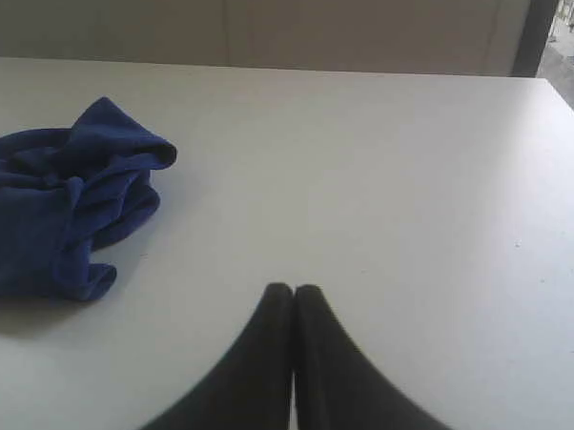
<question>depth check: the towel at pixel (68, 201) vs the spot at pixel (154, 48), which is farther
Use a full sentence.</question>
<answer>Given the towel at pixel (68, 201) and the spot at pixel (154, 48), the farther one from the lens is the spot at pixel (154, 48).</answer>
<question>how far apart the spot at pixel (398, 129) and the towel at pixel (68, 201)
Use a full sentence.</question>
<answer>In the real scene, the spot at pixel (398, 129) and the towel at pixel (68, 201) are separated by 37.0 centimeters, point to point.</answer>
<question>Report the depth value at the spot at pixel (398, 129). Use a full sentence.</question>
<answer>Relative to the camera, the spot at pixel (398, 129) sits at a depth of 55.0 centimeters.</answer>
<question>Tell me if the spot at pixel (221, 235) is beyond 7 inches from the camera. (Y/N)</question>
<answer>Y</answer>
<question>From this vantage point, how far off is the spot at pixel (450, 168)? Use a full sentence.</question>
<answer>The range from the camera to the spot at pixel (450, 168) is 47.8 centimeters.</answer>
